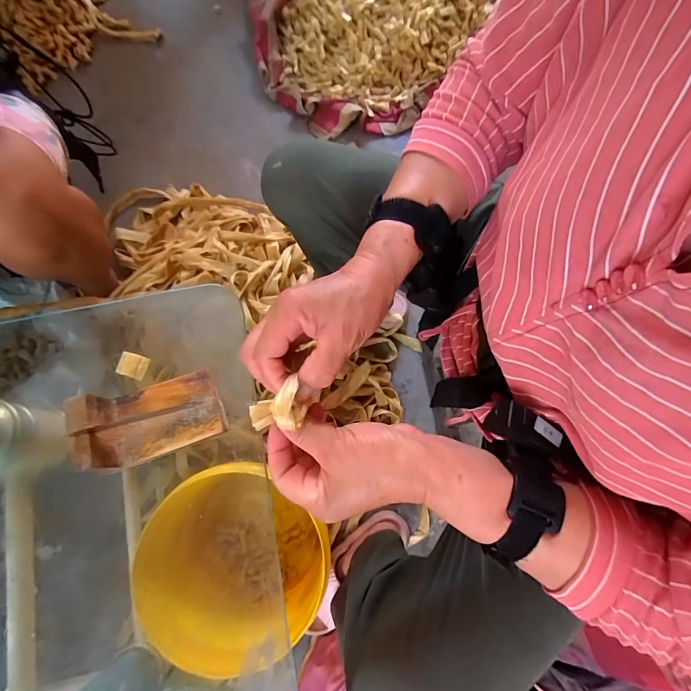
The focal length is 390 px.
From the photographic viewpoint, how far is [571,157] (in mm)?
204

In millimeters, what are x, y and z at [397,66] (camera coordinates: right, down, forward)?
(135, -729, 1014)

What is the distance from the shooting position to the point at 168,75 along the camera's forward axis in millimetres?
1080

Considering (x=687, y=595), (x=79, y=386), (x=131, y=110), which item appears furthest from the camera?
(x=131, y=110)

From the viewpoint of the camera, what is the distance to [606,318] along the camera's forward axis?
21.3 cm

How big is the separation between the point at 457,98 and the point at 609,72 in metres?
0.13

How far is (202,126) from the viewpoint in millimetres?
977

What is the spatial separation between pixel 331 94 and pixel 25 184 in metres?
0.79

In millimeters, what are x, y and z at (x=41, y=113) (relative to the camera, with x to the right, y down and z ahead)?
(-470, -360, 610)

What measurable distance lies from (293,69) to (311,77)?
0.05 metres

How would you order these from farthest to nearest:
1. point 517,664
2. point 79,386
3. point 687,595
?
point 79,386 > point 517,664 > point 687,595

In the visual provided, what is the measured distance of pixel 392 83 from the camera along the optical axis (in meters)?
1.03

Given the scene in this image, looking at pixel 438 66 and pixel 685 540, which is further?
pixel 438 66

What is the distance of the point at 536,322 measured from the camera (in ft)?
0.90

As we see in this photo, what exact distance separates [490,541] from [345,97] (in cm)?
108.1

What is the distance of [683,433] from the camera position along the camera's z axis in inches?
6.81

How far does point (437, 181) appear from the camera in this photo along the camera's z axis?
0.29m

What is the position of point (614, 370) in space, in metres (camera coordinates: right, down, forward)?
(0.141, 0.013, 0.202)

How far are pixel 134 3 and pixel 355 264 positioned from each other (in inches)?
54.11

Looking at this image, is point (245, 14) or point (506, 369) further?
point (245, 14)

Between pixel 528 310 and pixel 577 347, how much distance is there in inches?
1.99

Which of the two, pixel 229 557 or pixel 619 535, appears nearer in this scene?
pixel 619 535

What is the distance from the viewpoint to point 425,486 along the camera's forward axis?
25.1 cm
